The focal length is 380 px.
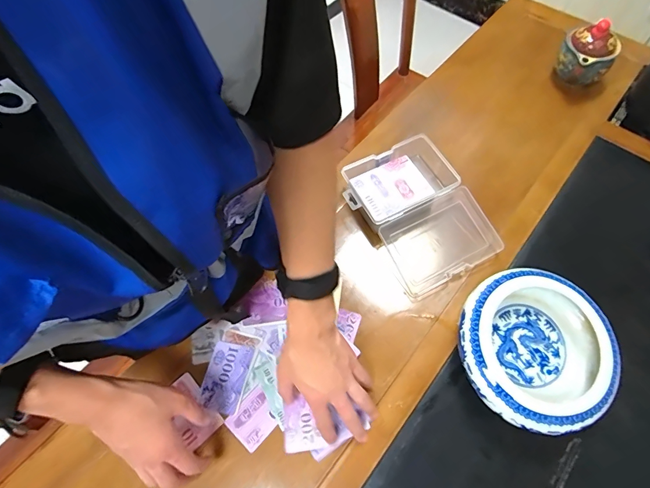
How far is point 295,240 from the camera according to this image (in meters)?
0.35

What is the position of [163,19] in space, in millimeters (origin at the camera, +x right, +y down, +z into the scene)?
(-80, -113, 199)

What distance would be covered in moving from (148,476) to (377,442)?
0.832 feet

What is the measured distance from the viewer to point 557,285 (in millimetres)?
475

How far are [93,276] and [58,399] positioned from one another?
212 millimetres

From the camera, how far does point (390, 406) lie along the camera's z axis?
0.48 meters

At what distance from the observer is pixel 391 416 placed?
0.48 metres

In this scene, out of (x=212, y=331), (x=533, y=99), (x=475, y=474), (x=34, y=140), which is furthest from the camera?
(x=533, y=99)

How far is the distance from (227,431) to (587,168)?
2.318 feet

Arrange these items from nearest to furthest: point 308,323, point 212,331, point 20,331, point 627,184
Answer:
point 20,331 < point 308,323 < point 212,331 < point 627,184

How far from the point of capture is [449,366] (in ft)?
1.62

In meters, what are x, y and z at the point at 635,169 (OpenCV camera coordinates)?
(0.547, -0.131, 0.620)

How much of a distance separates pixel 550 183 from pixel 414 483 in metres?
0.50

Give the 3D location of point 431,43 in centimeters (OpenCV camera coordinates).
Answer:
(54.4, -100.8, 187.3)

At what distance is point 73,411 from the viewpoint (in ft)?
1.22

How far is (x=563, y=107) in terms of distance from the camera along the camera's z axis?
0.68 m

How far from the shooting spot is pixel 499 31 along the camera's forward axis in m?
0.82

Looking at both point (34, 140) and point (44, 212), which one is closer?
point (44, 212)

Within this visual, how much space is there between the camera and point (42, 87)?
155mm

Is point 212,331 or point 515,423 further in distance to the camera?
point 212,331

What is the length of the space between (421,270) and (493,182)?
8.70 inches

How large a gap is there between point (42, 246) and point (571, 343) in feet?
1.87

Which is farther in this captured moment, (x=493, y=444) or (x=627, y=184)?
(x=627, y=184)
